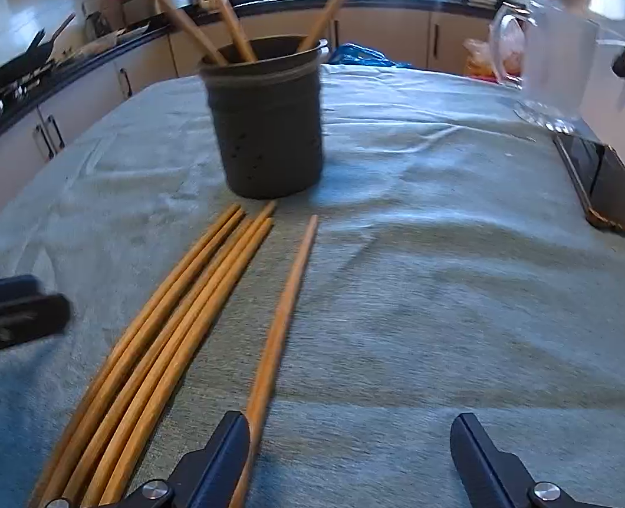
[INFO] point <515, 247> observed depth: 0.199 meters.
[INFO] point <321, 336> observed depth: 0.166 meters.
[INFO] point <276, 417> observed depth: 0.138 meters.
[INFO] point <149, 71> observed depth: 1.293 meters.
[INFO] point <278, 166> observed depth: 0.234 meters.
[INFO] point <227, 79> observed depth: 0.189 meters.
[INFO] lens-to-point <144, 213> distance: 0.260 meters.
